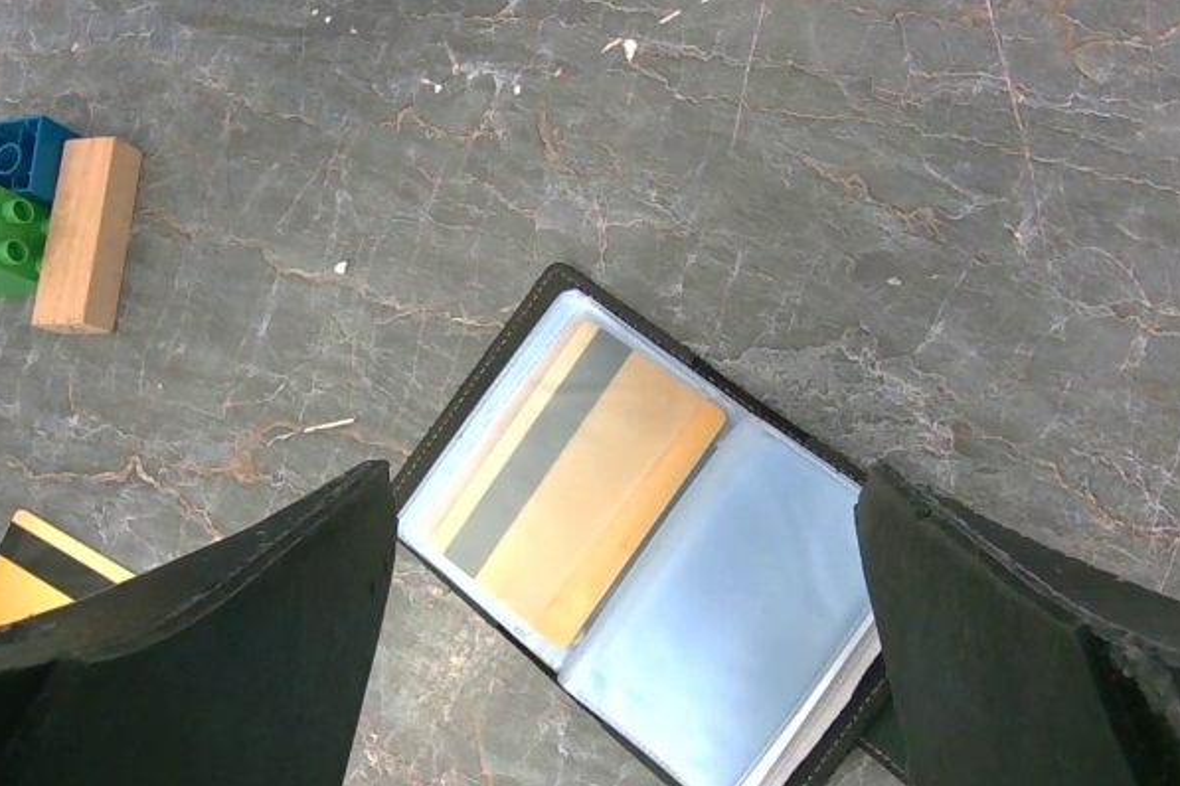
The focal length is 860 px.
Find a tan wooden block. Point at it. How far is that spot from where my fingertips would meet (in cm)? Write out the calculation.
Where the fingertips would meet: at (625, 476), depth: about 15.0 cm
Tan wooden block: at (76, 303), depth: about 31.3 cm
Ahead = object depth - fingertip depth = 31.3 - 15.0 = 16.3 cm
Right of the fingertips: about -20.4 cm
Down from the fingertips: about -4.5 cm
Total distance = sqrt(ahead^2 + right^2 + down^2) = sqrt(16.3^2 + (-20.4)^2 + (-4.5)^2) = 26.5 cm
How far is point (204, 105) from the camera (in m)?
0.336
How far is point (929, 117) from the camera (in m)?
0.266
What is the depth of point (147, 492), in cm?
30.6
